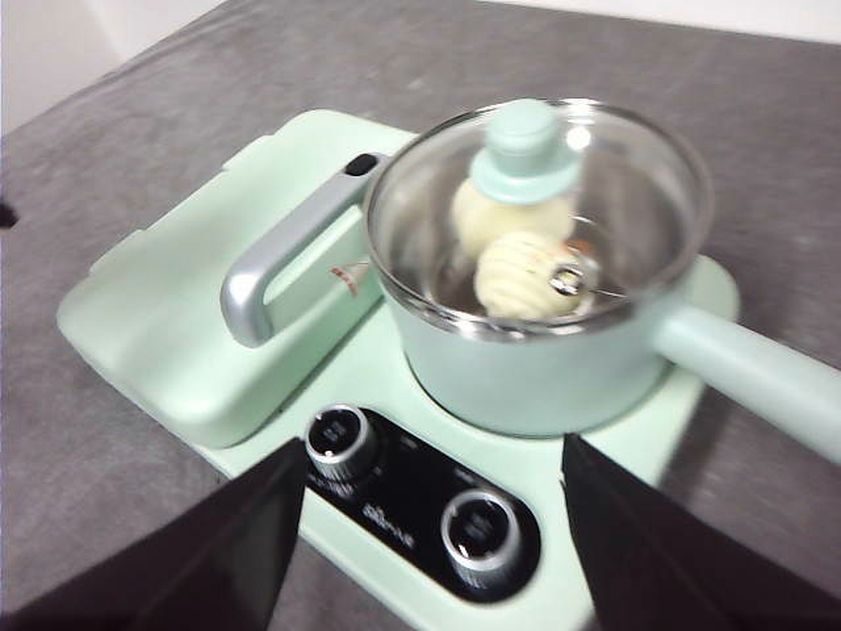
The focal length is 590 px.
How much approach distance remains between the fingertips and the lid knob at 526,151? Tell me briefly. Around 15.0 centimetres forward.
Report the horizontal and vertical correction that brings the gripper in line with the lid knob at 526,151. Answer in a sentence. Move 3.9 centimetres right and 4.6 centimetres up.
